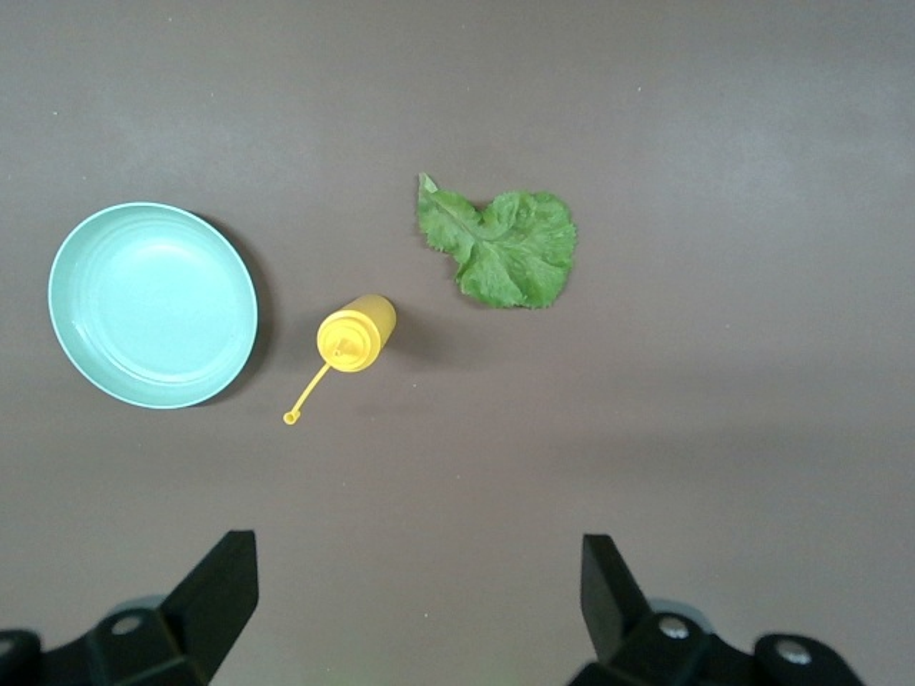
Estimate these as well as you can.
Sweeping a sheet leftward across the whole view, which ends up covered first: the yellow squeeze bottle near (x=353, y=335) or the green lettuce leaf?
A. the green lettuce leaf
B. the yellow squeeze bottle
A
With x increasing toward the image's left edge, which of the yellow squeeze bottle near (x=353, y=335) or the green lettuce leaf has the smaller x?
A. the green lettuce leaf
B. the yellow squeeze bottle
A
